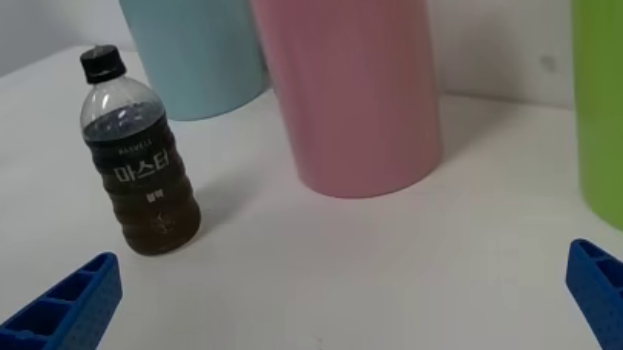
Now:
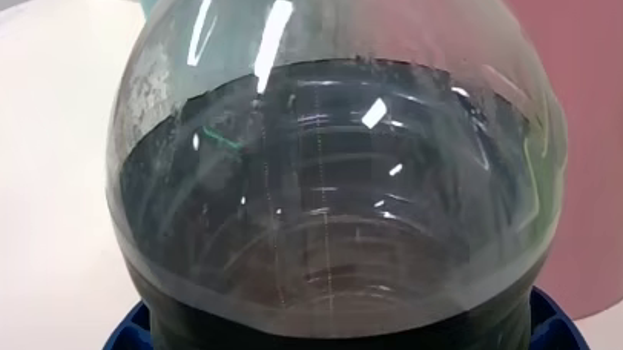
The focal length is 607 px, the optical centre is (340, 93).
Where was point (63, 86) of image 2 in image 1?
hidden
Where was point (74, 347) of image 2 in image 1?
[106, 237]
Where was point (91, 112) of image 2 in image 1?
hidden
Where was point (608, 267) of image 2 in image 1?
[400, 158]
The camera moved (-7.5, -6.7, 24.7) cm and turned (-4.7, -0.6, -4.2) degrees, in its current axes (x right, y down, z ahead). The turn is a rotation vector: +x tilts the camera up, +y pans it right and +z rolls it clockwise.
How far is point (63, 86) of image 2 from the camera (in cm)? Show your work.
Match in image 1: hidden, so can't triangulate
Depth by eye ≈ 62.6 cm
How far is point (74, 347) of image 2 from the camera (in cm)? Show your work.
Match in image 1: (106, 237)
Lens distortion: small
Without the rotation = (106, 237) rotated by (4.7, 0.6, 4.2) degrees = (109, 168)
Disparity in y = 168 − 347 = -179 px
Pixels from centre = 168 − 93 = 75 px
Depth = (focal length × move down − pixels from centre × move ahead) ÷ disparity = (607 × (-6.7) − 75 × 24.7) ÷ (-179) = (-4066.9 − 1852.5) ÷ (-179) = -5919.4 ÷ (-179) = 33.1 cm
